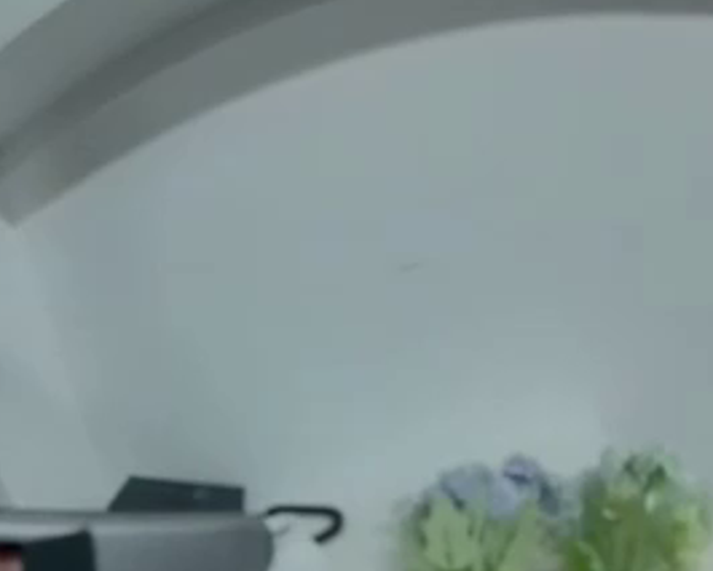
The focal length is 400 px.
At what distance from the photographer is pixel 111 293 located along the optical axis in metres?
0.555

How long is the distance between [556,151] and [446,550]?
1.657ft

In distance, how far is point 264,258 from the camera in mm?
551

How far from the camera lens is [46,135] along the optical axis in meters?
0.560

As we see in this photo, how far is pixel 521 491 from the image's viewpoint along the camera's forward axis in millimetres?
338

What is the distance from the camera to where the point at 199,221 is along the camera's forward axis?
55.4 centimetres

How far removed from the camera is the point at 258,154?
554 millimetres

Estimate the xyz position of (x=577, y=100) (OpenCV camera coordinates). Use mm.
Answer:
(299, -260, 548)

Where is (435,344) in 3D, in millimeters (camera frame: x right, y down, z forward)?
(106, 75, 546)

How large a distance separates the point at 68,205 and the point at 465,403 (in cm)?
66.7

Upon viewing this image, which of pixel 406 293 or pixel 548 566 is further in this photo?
pixel 406 293

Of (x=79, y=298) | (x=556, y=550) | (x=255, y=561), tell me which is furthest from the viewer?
(x=79, y=298)

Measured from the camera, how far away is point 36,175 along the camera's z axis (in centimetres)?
56.0

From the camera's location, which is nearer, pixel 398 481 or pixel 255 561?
pixel 255 561

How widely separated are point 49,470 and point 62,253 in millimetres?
350

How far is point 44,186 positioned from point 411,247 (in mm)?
577

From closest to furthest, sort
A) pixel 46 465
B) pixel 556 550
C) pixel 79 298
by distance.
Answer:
1. pixel 556 550
2. pixel 46 465
3. pixel 79 298

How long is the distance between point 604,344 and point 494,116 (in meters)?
0.330

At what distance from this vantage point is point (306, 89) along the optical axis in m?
0.554

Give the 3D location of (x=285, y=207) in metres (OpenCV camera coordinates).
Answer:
(-0.091, -0.105, 0.552)

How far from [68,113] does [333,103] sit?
0.413 meters

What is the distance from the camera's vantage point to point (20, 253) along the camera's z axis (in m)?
0.551

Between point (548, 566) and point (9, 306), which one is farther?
point (9, 306)
